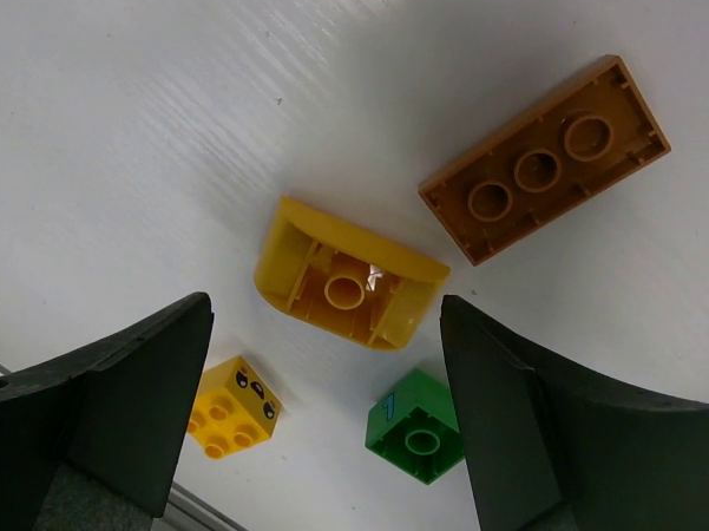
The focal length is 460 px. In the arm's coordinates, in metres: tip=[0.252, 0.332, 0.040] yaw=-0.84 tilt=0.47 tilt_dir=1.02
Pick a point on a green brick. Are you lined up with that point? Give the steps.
Green brick: pixel (414, 433)
Going straight down, the gripper lands at: (325, 298)
Error right in the picture ~ 0.032 m
Error up in the picture ~ -0.061 m
Picture right, in the arm's axes = (cos(yaw), sin(yaw)) = (cos(-0.84), sin(-0.84)) = (0.667, -0.745)
Picture up, in the arm's axes = (-sin(yaw), cos(yaw)) = (0.745, 0.667)
Move = error right * picture right + error up * picture up = 0.032 * (0.667, -0.745) + (-0.061) * (0.745, 0.667) = (-0.024, -0.065) m
Target = tip + move = (0.252, 0.332) + (-0.024, -0.065) = (0.228, 0.267) m
Distance to move = sqrt((-0.024)**2 + (-0.065)**2) = 0.069 m
Lined up (within 0.02 m)? 0.069 >= 0.02, so no
